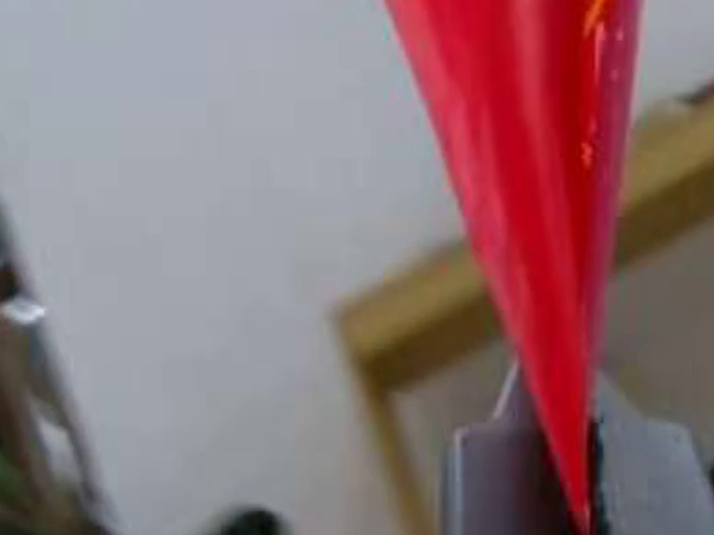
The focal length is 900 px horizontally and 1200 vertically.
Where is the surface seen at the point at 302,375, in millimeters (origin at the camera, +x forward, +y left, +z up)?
(2615, 148, -238)

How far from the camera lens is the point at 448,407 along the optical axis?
2.466 meters

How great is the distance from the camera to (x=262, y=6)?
2.648 meters

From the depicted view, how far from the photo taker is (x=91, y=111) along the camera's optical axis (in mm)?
2754

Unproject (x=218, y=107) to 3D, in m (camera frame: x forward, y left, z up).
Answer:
(2.673, 0.382, 0.334)

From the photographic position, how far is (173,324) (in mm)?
2703

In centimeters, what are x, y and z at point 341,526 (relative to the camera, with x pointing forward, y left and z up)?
(257.7, 4.1, -56.6)

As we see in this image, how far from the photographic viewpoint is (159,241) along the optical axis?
2713mm

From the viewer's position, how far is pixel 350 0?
8.523ft

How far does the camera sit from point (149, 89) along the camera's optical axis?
8.908 feet

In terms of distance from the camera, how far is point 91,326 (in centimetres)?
276.1

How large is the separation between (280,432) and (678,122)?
1.281 m

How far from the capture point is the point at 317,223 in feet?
8.568
